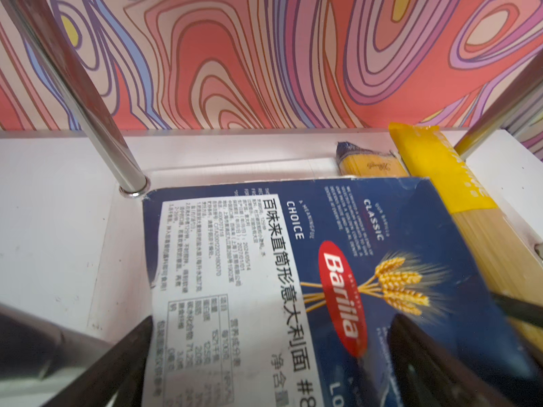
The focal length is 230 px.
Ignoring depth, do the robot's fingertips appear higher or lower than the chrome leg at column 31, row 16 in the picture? Lower.
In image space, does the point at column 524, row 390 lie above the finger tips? No.
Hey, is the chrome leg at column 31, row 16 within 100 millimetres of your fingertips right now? No.
